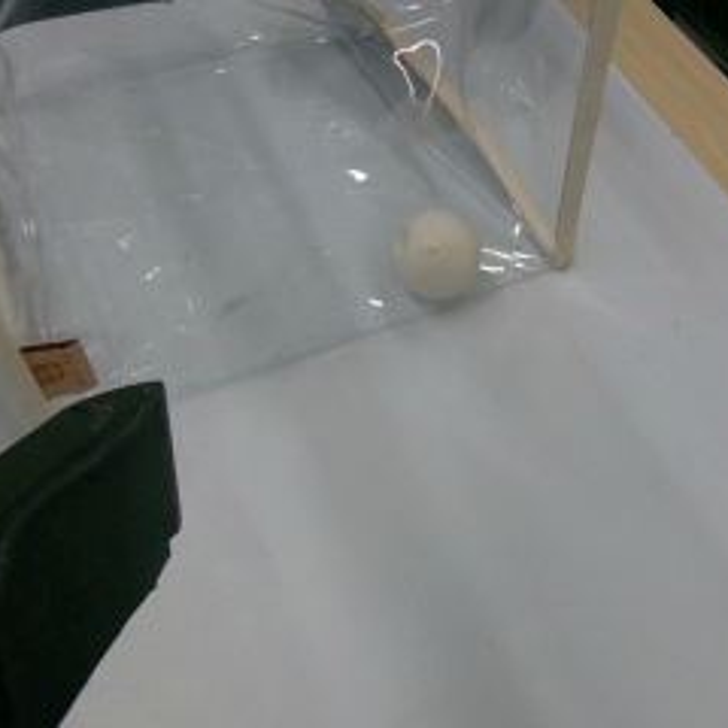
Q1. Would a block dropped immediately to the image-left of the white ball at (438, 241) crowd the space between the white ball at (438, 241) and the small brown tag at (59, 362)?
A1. yes

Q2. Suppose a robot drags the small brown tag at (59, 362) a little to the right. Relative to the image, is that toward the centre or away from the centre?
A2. toward the centre

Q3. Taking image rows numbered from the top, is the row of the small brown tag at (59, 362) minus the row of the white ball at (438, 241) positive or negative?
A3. positive

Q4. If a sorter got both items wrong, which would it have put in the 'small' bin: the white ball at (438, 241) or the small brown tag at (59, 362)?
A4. the white ball

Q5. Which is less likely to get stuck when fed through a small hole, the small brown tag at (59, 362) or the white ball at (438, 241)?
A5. the small brown tag

